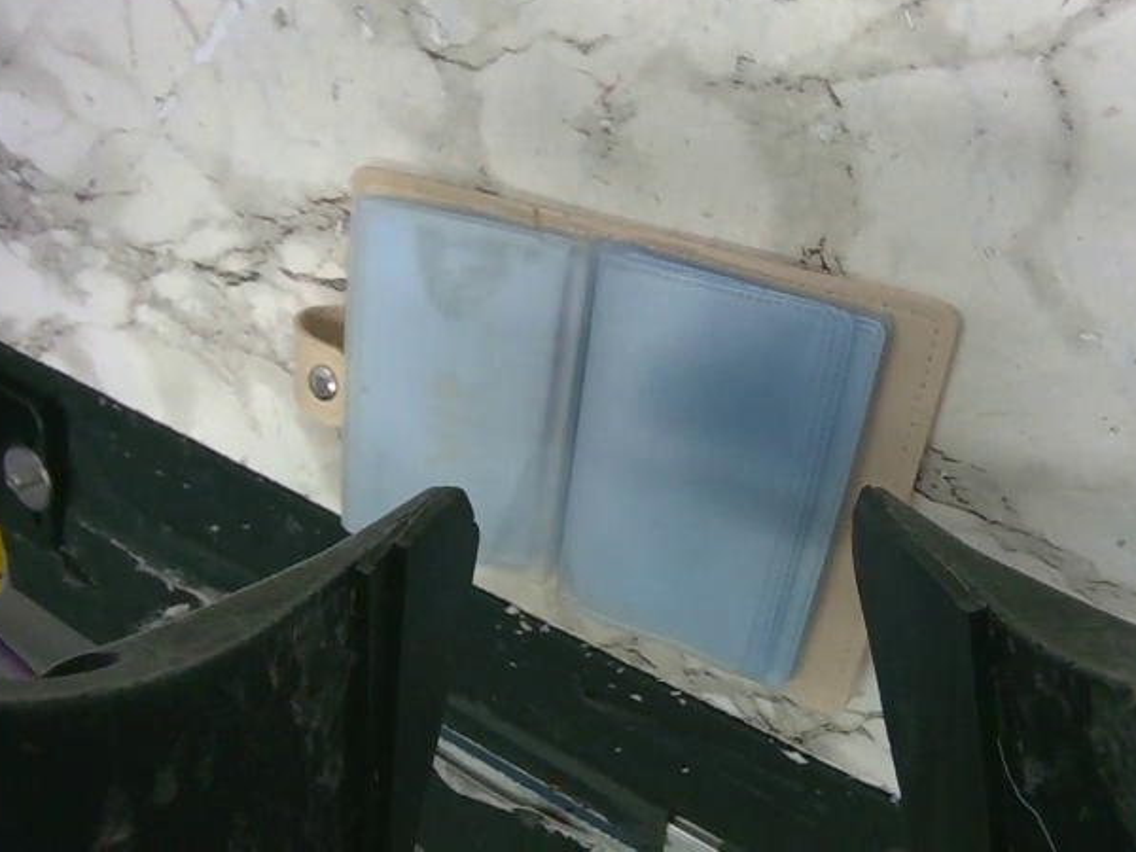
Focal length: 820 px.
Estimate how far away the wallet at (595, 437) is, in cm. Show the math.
True span ≈ 9.4 cm
Edges: (553, 582), (656, 231)
Apparent span = √((656 − 553)² + (582 − 231)²) = 366 px
Distance from the camera = focal length × true span ÷ apparent span = 820 × 9.4 ÷ 366 = 21.1 cm
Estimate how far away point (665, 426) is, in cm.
19.6
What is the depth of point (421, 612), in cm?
12.2
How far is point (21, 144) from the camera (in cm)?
28.6
